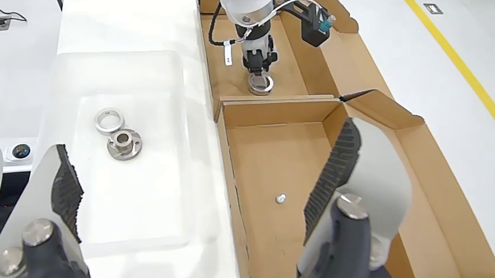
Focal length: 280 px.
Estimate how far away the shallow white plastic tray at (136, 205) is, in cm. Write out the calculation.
Physical size: about 30.4 cm
Opposite edges: (109, 52), (116, 253)
Apparent size = sqrt((116 - 109)^2 + (253 - 52)^2) = 201 px
Distance from the camera = focal length * physical size / apparent size = 280 * 30.4 / 201 = 42.3 cm
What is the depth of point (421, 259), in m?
0.440
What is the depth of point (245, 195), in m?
0.445
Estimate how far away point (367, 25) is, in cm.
187.4
